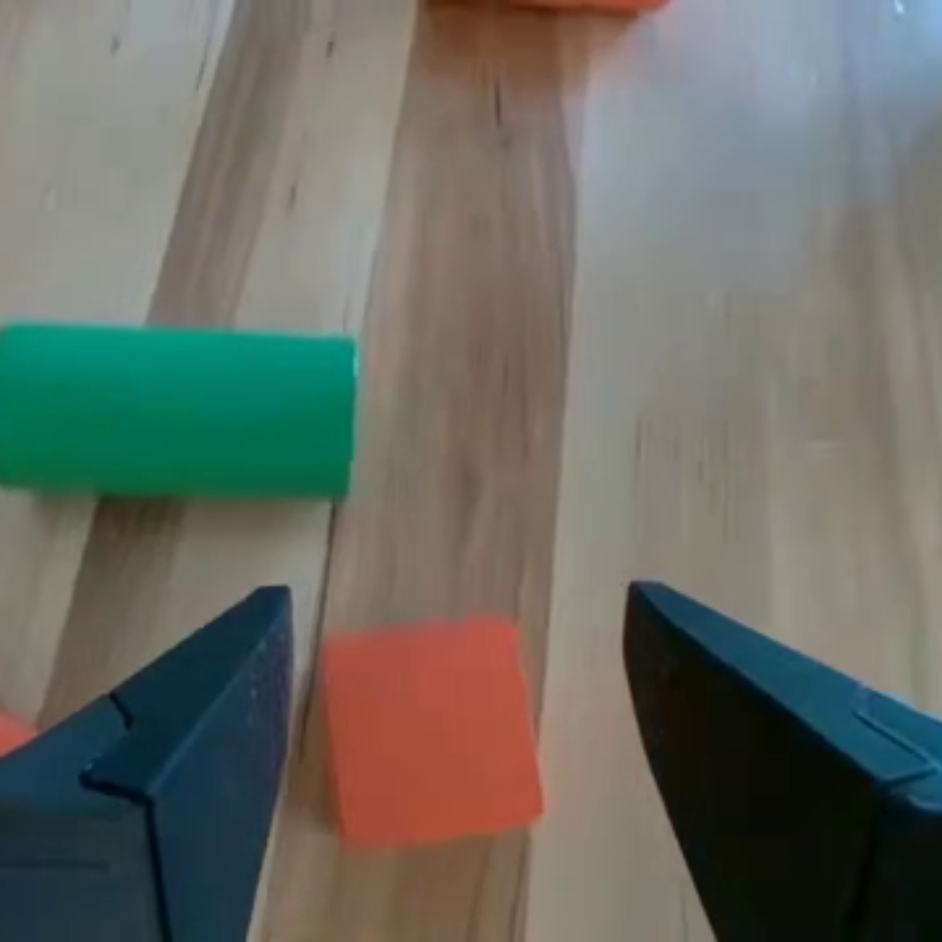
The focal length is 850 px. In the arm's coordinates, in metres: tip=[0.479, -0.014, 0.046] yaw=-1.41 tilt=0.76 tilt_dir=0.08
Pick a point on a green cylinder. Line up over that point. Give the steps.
Green cylinder: pixel (168, 409)
Going straight down, the gripper lands at: (441, 654)
Error right in the picture ≈ -0.046 m
Error up in the picture ≈ 0.041 m
Picture right, in the arm's axes = (cos(yaw), sin(yaw)) = (cos(-1.41), sin(-1.41)) = (0.160, -0.987)
Picture up, in the arm's axes = (-sin(yaw), cos(yaw)) = (0.987, 0.160)
Move = error right * picture right + error up * picture up = -0.046 * (0.160, -0.987) + 0.041 * (0.987, 0.160) = (0.033, 0.052) m
Target = tip + move = (0.479, -0.014) + (0.033, 0.052) = (0.512, 0.038) m
Distance to move = sqrt(0.033^2 + 0.052^2) = 0.062 m
Already lined up (within 0.02 m)? 0.062 >= 0.02, so no
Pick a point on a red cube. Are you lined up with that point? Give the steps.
Red cube: pixel (433, 728)
Going straight down, the gripper lands at: (441, 654)
Error right in the picture ≈ -0.001 m
Error up in the picture ≈ -0.011 m
Picture right, in the arm's axes = (cos(yaw), sin(yaw)) = (cos(-1.41), sin(-1.41)) = (0.160, -0.987)
Picture up, in the arm's axes = (-sin(yaw), cos(yaw)) = (0.987, 0.160)
Move = error right * picture right + error up * picture up = -0.001 * (0.160, -0.987) + (-0.011) * (0.987, 0.160) = (-0.011, -0.001) m
Target = tip + move = (0.479, -0.014) + (-0.011, -0.001) = (0.468, -0.015) m
Distance to move = sqrt((-0.011)^2 + (-0.001)^2) = 0.011 m
Lined up (within 0.02 m)? 0.011 < 0.02, so yes
